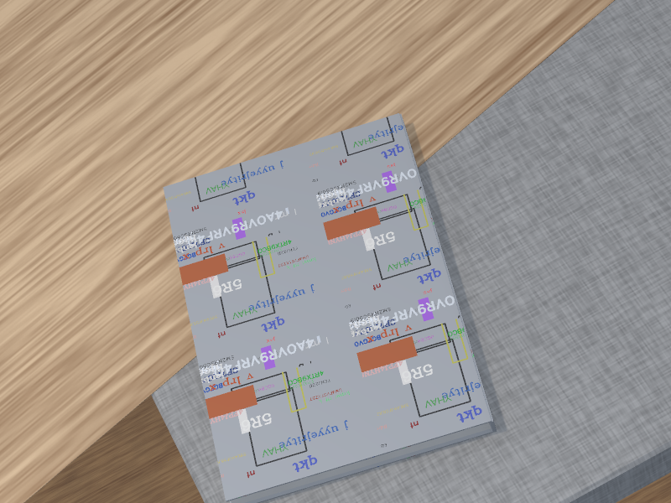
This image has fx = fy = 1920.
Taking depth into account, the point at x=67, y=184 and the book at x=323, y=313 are 0.20 m apart.
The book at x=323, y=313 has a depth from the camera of 1.02 m.
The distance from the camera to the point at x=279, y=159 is 1.08 m.
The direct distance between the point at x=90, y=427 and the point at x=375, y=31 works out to 0.29 m.
